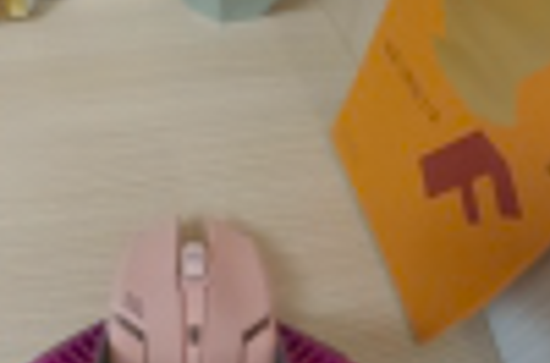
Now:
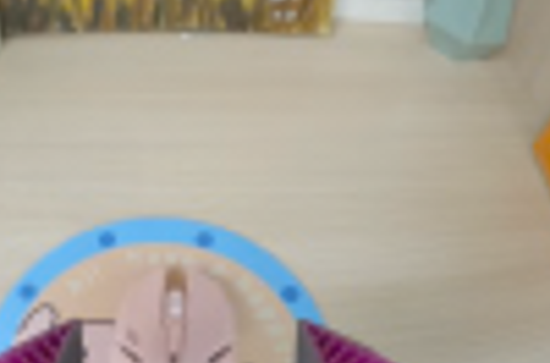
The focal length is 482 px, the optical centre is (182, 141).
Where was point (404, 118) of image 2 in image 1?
[94, 113]
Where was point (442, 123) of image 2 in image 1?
[159, 114]
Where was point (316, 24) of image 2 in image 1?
[5, 4]
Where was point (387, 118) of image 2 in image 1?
[67, 116]
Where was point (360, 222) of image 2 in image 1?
out of view
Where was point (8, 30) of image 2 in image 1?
out of view
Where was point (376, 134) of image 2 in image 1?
[38, 143]
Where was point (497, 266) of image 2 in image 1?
hidden
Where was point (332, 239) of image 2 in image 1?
out of view
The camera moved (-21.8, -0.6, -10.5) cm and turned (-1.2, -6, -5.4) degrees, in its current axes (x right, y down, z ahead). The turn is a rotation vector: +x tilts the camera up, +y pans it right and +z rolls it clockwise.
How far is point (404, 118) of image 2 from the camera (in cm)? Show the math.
Same point in image 1: (94, 113)
Lens distortion: too large to triangulate
Estimated depth: about 39.7 cm
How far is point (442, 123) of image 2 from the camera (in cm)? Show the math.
Same point in image 1: (159, 114)
Lens distortion: too large to triangulate
Estimated depth: about 39.2 cm
